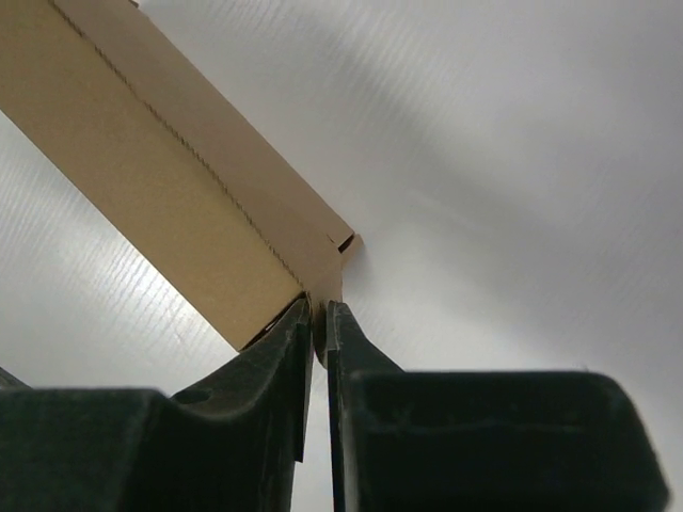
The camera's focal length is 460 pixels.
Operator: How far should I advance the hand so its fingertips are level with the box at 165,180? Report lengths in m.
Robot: 0.044
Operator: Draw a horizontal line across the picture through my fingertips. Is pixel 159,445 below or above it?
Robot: below
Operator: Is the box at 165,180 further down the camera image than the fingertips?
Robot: no
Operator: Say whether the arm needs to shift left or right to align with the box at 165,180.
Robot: left
